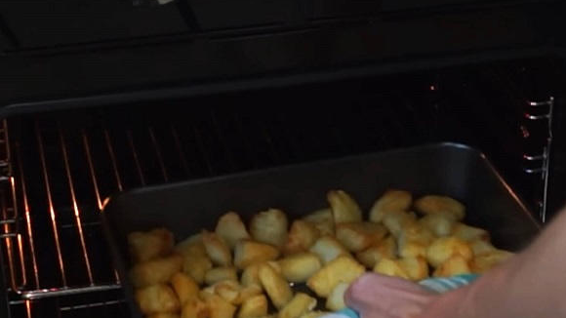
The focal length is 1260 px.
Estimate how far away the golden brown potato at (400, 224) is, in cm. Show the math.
Edges: (381, 221), (416, 221)
Actual size ~ 3.4 cm
Size in the image = 416 - 381 = 35 px
Depth = focal length * actual size / size in the image = 1260 * 3.4 / 35 = 122.4 cm
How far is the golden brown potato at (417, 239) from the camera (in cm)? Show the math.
Edges: (396, 239), (433, 239)
Actual size ~ 3.6 cm
Size in the image = 433 - 396 = 37 px
Depth = focal length * actual size / size in the image = 1260 * 3.6 / 37 = 122.6 cm
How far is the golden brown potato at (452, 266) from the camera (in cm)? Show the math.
Edges: (434, 271), (470, 265)
Actual size ~ 3.3 cm
Size in the image = sqrt((470 - 434)**2 + (271 - 265)**2) = 36 px
Depth = focal length * actual size / size in the image = 1260 * 3.3 / 36 = 115.5 cm
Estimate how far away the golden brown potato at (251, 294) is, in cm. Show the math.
Edges: (235, 300), (264, 293)
Actual size ~ 2.8 cm
Size in the image = sqrt((264 - 235)**2 + (300 - 293)**2) = 30 px
Depth = focal length * actual size / size in the image = 1260 * 2.8 / 30 = 117.6 cm
